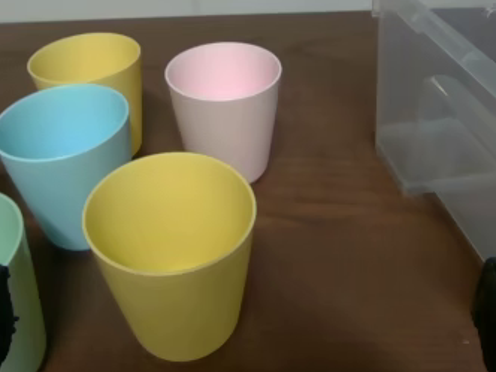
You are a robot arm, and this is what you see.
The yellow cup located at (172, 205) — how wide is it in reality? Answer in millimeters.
68 mm
